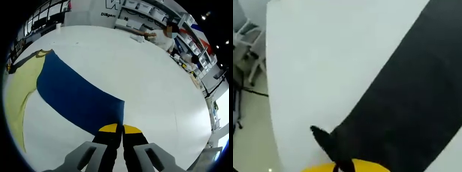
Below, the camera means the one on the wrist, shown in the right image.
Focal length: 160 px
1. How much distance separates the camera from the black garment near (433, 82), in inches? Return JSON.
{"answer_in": 5.7}
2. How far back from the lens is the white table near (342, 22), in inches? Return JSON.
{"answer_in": 10.5}
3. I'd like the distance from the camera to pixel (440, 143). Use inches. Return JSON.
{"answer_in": 4.5}
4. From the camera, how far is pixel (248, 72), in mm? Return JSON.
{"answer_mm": 2008}
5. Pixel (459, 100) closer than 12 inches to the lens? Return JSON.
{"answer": true}
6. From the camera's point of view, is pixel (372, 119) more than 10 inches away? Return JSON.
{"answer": false}
